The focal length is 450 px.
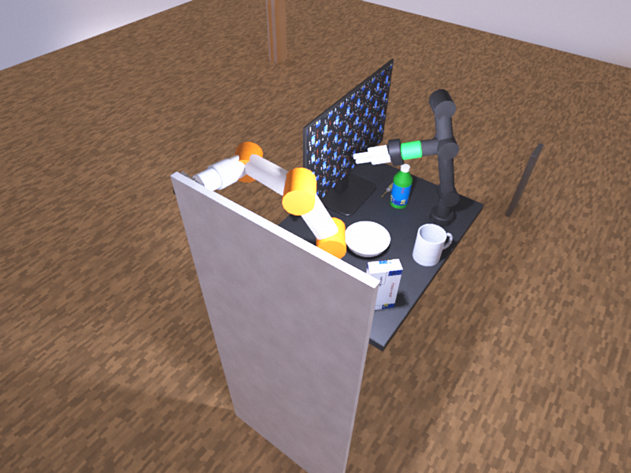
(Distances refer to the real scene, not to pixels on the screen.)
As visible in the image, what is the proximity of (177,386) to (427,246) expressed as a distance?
143.4 centimetres

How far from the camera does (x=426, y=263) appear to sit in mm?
1454

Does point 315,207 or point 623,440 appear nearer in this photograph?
point 315,207

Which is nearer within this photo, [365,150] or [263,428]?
[365,150]

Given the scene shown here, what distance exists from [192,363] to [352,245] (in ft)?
3.93

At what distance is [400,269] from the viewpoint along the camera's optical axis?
1219 mm

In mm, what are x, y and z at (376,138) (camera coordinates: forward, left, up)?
(1735, -236, 378)

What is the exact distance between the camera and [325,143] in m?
1.39

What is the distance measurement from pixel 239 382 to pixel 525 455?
1.28 metres

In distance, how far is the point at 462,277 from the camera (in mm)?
2644

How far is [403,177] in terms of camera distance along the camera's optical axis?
61.71 inches

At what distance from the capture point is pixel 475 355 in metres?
2.29

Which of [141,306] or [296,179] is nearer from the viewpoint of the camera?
[296,179]

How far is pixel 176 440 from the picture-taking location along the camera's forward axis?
1979mm

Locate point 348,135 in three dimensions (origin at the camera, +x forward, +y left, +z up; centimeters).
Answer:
(150.5, -10.9, 33.9)

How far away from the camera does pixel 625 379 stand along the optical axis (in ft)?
7.24

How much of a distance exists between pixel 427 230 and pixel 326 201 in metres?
0.40
